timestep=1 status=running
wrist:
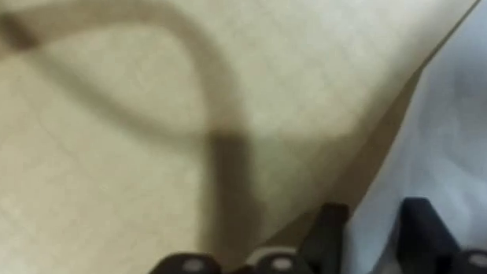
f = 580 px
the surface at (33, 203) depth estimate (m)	0.16
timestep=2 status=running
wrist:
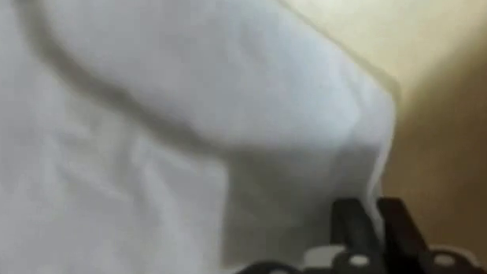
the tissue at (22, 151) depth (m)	0.15
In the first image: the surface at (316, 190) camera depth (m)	0.17
